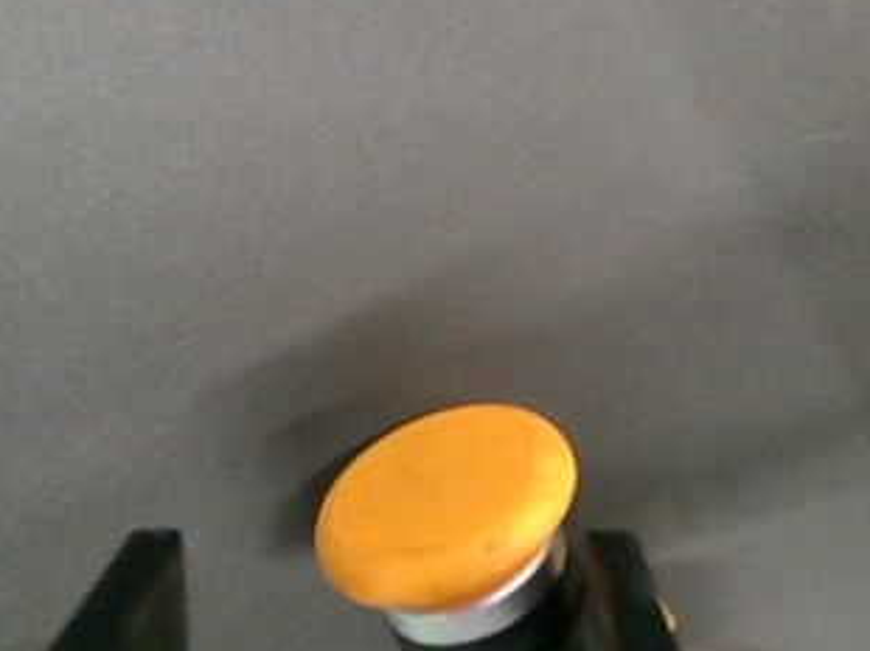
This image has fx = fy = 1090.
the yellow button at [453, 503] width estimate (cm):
3.8
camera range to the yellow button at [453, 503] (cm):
15.1
